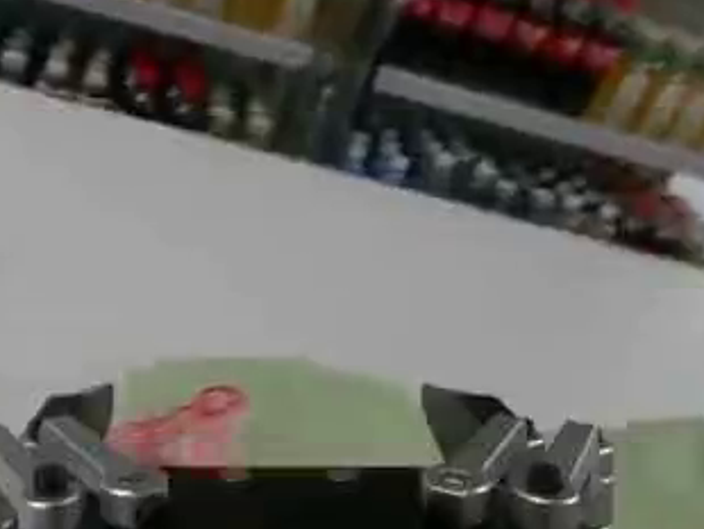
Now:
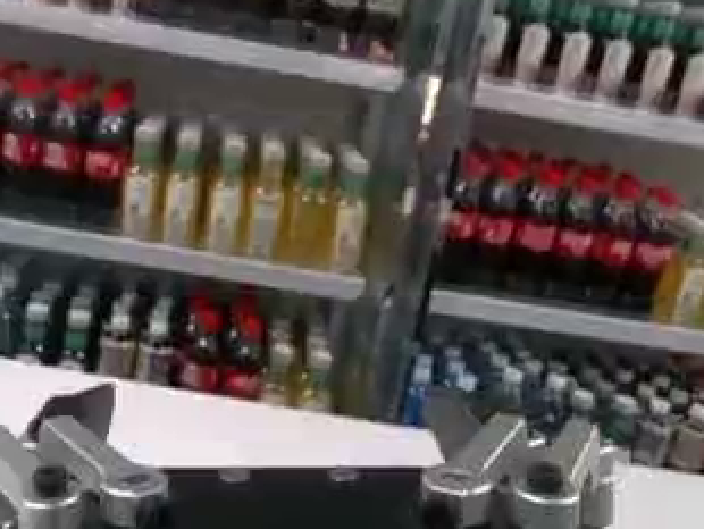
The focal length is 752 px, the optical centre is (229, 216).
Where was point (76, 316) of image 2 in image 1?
[8, 57]
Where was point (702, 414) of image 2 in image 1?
[610, 213]
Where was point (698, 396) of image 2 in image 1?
[609, 196]
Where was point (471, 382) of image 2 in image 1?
[404, 163]
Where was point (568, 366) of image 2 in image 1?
[497, 158]
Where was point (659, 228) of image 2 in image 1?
[612, 30]
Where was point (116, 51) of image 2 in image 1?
out of view
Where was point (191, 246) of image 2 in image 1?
out of view
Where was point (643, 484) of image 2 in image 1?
[558, 251]
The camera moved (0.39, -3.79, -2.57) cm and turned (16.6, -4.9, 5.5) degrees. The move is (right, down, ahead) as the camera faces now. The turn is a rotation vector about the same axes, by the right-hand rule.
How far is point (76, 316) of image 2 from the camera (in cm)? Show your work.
Same point in image 1: (8, 57)
Lens distortion: small
Without the rotation = (8, 57) rotated by (-16.6, 4.9, -5.5) degrees = (76, 296)
Shift in y = 296 − 316 = -20 px
Pixels from centre = 296 − 216 = 80 px
Depth = (focal length × move down − pixels from centre × move ahead) ÷ shift = (752 × (-3.79) − 80 × (-2.57)) ÷ (-20) = (-2850.08 − (-205.6)) ÷ (-20) = -2644.48 ÷ (-20) = 132.2 cm
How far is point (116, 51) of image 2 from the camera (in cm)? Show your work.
Same point in image 1: out of view, so can't triangulate
Depth ≈ 151.9 cm
